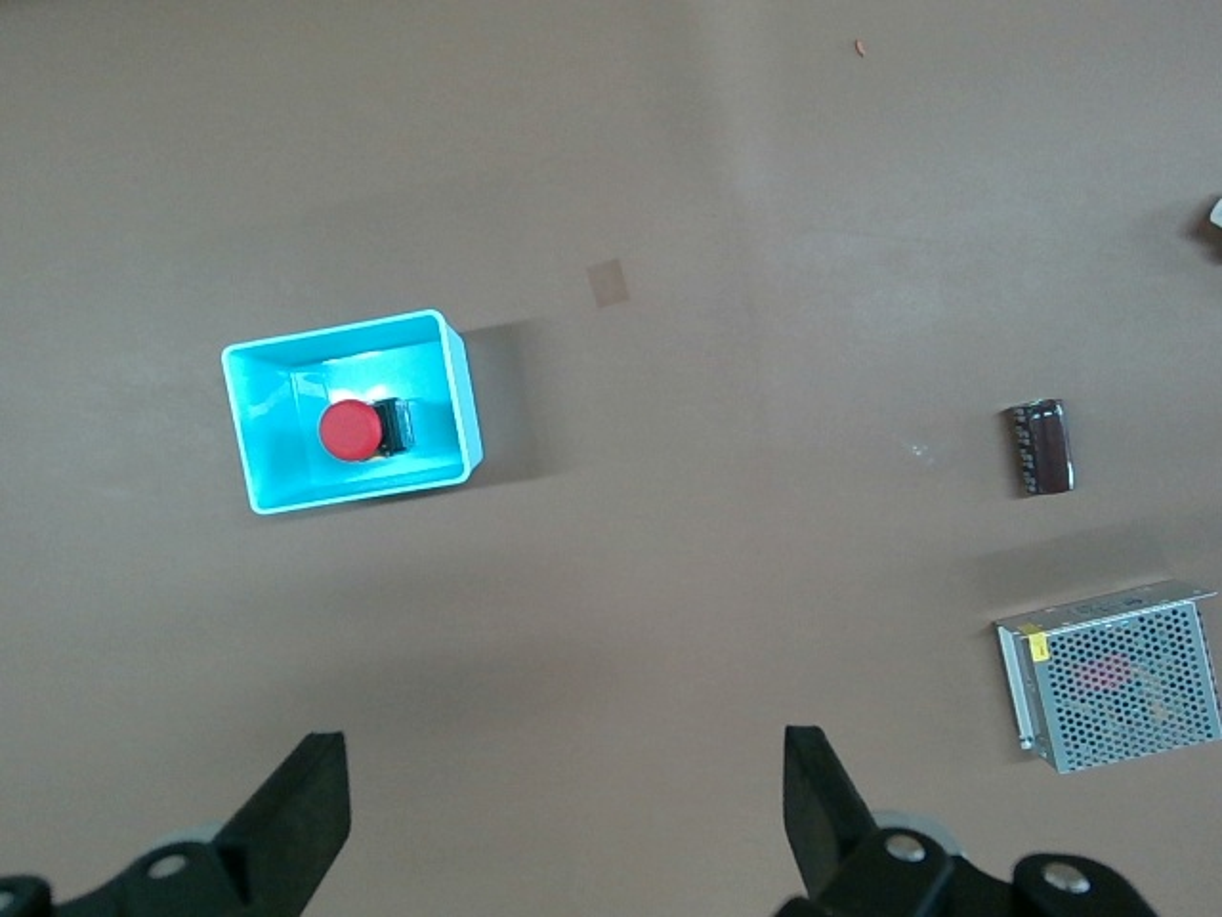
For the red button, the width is 0.040 m.
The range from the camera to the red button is 0.456 m.
